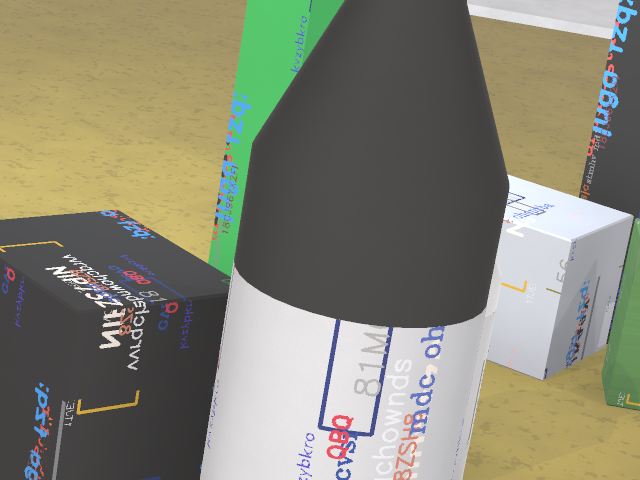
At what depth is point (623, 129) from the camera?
1013 mm

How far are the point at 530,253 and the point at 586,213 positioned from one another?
0.160 feet

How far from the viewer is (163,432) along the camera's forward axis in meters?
0.645

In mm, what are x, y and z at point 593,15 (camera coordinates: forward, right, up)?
(1812, 241, 198)

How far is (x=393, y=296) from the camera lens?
0.572m

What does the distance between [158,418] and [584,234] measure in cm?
37.0

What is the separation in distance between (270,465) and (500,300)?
39.8cm

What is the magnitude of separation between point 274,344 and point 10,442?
0.108m

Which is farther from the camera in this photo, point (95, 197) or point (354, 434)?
point (95, 197)

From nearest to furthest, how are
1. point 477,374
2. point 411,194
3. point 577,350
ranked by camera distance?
point 411,194, point 477,374, point 577,350

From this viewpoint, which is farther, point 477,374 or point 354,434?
point 477,374

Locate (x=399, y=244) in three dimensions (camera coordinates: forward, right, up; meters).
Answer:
(0.567, 0.022, -0.001)

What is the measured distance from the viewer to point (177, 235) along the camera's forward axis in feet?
3.579

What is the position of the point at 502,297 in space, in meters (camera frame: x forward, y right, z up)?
(0.976, 0.087, -0.027)

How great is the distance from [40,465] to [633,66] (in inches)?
18.48

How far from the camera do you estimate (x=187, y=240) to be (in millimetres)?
1086

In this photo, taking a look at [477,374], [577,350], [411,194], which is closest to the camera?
[411,194]

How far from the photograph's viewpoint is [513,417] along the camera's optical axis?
3.035 feet

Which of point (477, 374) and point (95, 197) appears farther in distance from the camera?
point (95, 197)

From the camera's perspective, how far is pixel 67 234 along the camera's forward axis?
0.671m

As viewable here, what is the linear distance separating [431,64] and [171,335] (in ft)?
0.417

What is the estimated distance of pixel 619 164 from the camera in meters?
1.017

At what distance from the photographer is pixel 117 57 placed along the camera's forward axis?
1434mm
